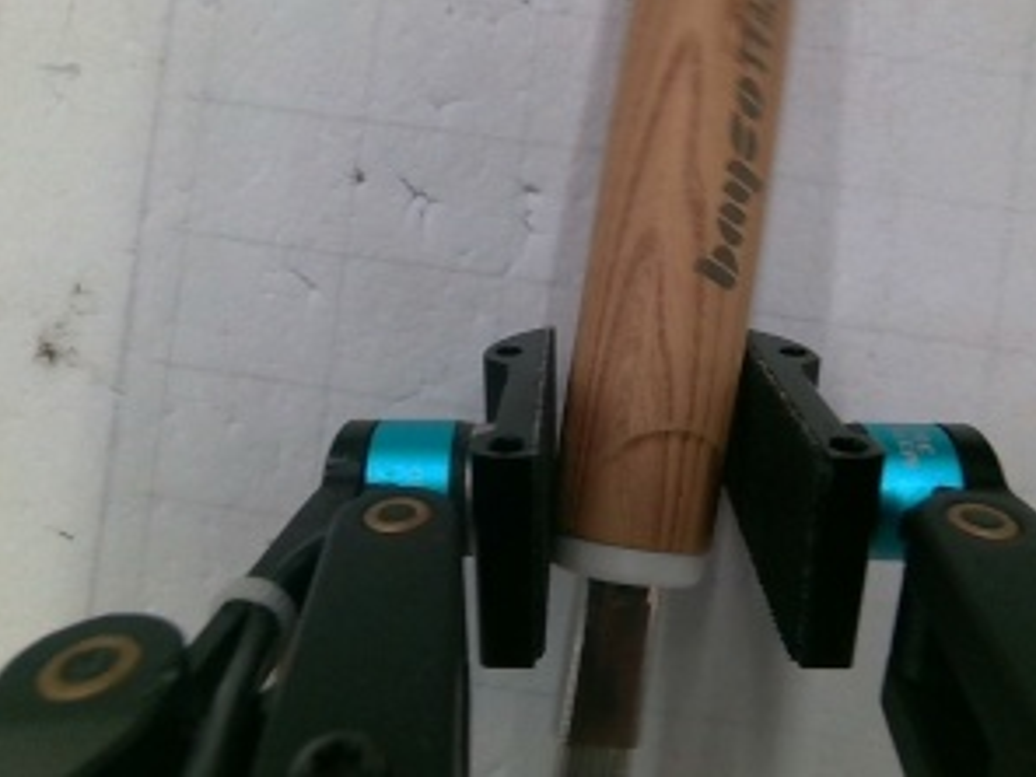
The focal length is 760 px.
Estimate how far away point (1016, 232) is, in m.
0.109
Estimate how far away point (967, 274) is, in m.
0.109
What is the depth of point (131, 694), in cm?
5.2
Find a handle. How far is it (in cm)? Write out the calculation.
Location: (670, 232)
Endpoints: (596, 226), (759, 252)
Apparent size = sqrt((759 - 596)^2 + (252 - 226)^2) = 165 px
True size: about 1.8 cm
Depth = focal length * true size / apparent size = 760 * 1.8 / 165 = 8.3 cm
